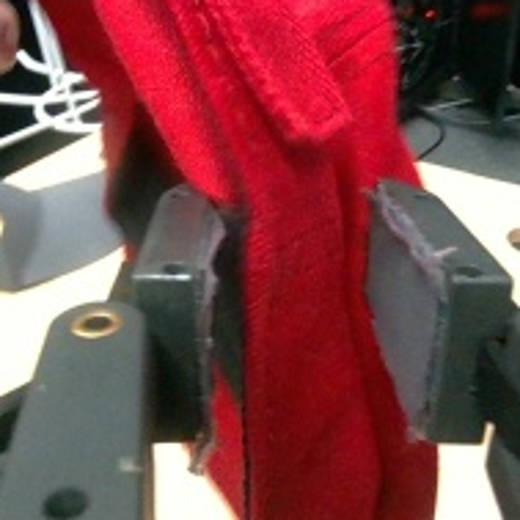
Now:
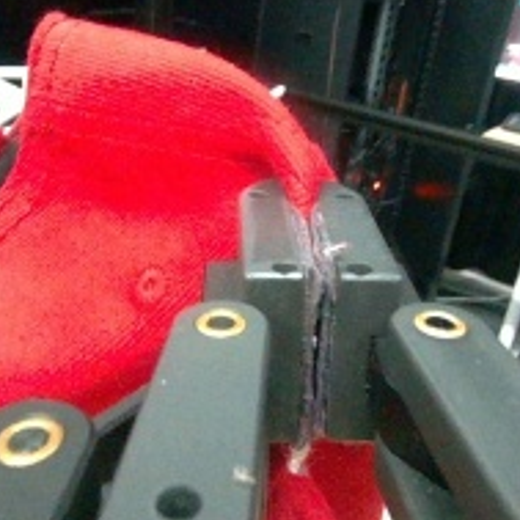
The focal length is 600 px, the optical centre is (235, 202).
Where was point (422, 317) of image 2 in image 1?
on the gripper
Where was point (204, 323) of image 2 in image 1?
on the gripper
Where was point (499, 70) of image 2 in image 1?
out of view
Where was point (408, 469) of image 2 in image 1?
on the gripper
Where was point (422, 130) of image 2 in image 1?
out of view
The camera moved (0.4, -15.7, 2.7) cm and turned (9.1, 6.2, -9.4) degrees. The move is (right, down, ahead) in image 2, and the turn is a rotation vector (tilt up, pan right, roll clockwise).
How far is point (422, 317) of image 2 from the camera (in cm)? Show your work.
Same point in image 1: it moves with the camera, so can't triangulate
Depth ≈ 7.5 cm
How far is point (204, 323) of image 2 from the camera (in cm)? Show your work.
Same point in image 1: it moves with the camera, so can't triangulate
Depth ≈ 7.3 cm
